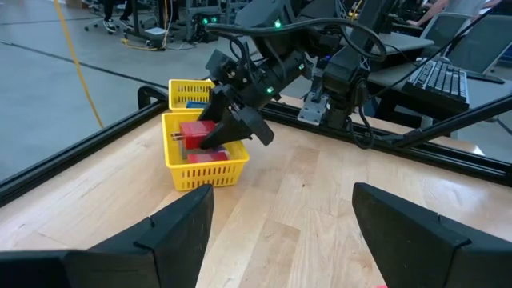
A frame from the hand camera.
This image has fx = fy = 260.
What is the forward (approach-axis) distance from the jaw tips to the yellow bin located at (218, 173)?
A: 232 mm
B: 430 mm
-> A
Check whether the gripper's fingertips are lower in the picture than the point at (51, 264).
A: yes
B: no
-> B
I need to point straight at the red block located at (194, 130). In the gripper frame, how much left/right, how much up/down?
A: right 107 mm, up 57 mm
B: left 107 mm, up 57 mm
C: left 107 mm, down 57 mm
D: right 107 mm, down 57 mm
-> C
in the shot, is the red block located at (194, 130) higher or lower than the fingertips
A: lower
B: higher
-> B
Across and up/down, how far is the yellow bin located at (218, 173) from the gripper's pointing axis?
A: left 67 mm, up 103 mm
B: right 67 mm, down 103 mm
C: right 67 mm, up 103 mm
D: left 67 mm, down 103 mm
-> D
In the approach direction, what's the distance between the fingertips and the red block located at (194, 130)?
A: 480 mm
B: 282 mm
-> B
